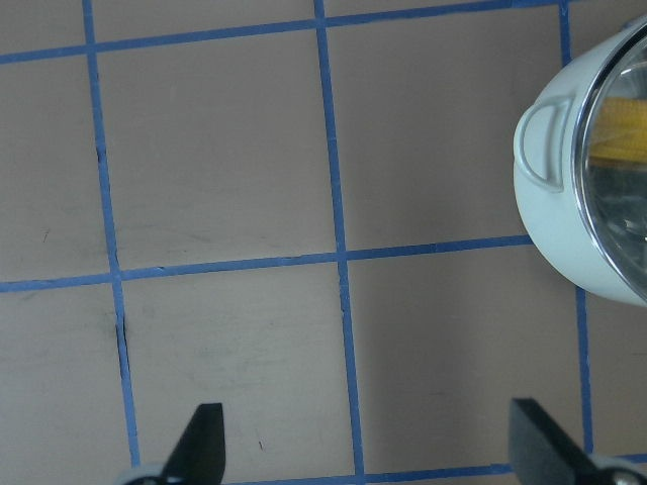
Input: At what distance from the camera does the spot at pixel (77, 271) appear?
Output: 49.4 cm.
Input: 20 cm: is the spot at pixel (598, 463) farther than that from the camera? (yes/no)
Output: Yes.
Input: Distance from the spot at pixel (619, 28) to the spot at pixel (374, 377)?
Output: 42.8 cm.
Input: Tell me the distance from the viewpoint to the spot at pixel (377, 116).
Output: 47.5 cm.
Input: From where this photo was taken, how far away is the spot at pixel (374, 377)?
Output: 48.8 cm.
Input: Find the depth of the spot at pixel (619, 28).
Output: 46.2 cm.
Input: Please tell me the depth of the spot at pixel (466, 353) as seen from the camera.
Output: 48.3 cm.
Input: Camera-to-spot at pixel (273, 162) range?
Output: 48.1 cm.
